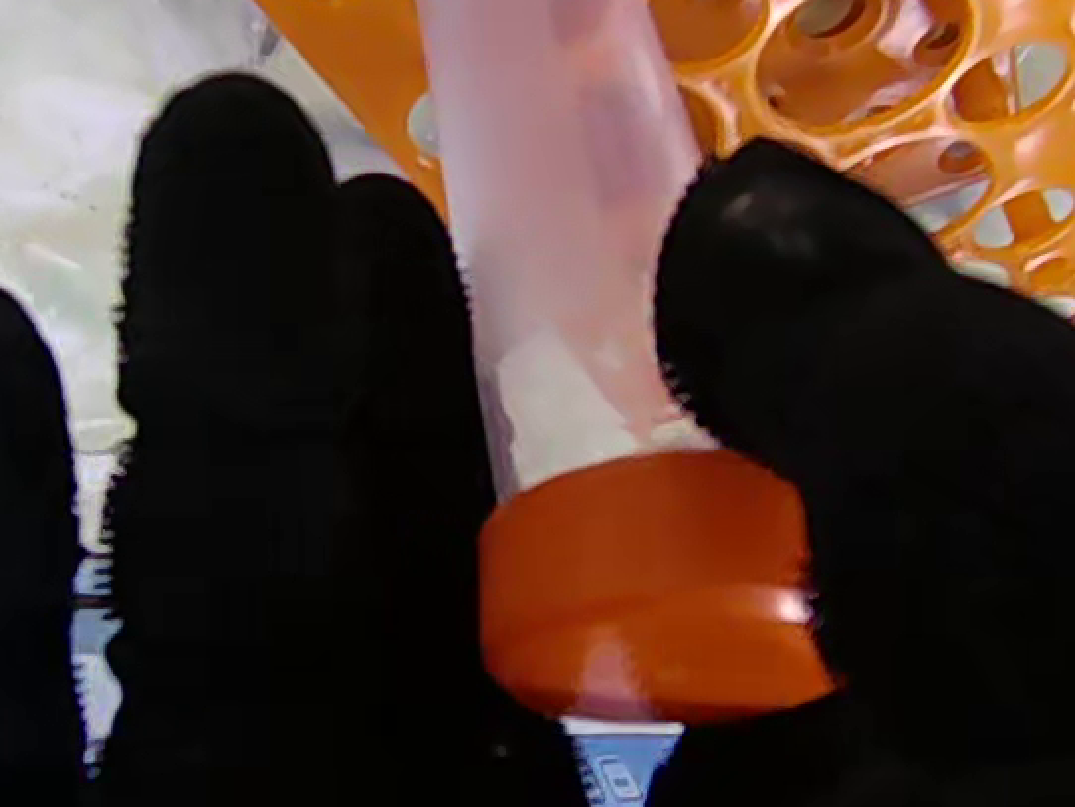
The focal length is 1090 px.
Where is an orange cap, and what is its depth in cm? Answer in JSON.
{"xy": [649, 609], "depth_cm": 8.4}
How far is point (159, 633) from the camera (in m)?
0.088
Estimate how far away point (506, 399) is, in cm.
10.4
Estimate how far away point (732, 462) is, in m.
0.087
